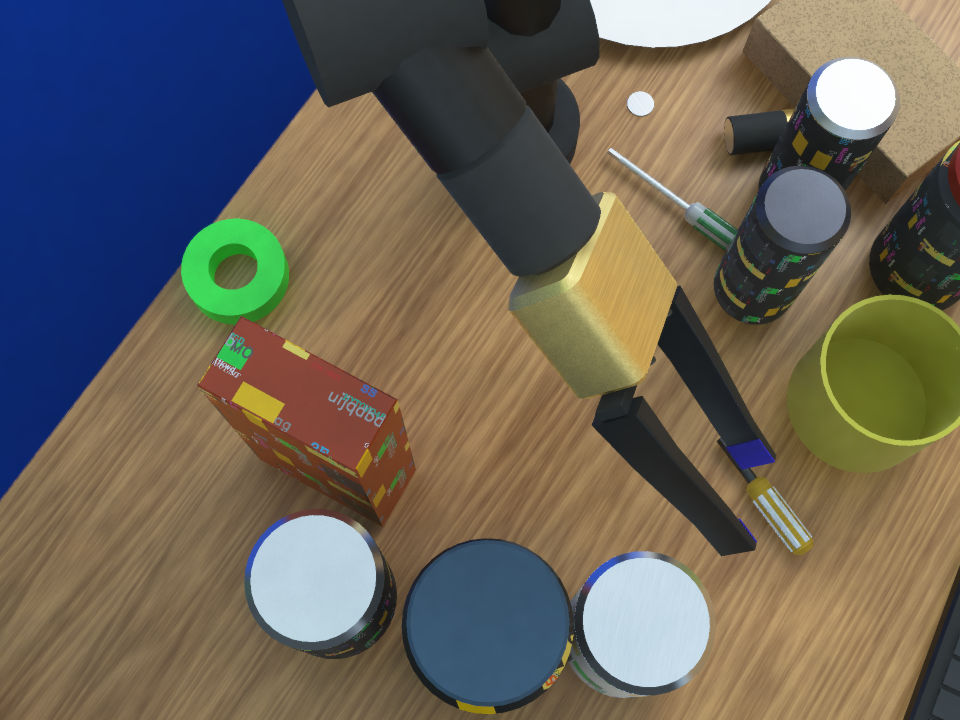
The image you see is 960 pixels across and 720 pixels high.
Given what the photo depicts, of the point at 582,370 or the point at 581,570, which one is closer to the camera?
the point at 582,370

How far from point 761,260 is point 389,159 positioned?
27.0 cm

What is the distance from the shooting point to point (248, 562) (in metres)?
0.638

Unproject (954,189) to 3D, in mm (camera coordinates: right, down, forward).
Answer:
(260, -93, 661)

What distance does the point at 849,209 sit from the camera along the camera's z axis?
2.196ft

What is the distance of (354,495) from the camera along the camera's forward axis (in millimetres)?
672

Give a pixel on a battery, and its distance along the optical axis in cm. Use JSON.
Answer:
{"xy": [755, 131], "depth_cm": 80.0}

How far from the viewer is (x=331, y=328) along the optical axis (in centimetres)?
78.8

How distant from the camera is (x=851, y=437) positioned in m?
0.702

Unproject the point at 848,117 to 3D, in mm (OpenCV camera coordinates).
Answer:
(209, -137, 682)

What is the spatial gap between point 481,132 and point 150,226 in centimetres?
106.0

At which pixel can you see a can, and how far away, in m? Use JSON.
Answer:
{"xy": [781, 243], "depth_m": 0.664}

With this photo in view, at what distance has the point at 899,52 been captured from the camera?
79.6 centimetres

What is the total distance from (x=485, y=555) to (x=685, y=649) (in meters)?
0.117

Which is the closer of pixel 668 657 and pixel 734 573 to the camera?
pixel 668 657

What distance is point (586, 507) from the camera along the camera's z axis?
754 millimetres

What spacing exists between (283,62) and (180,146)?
0.203 meters

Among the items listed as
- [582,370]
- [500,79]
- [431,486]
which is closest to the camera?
[500,79]

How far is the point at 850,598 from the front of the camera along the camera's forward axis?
73.9 centimetres
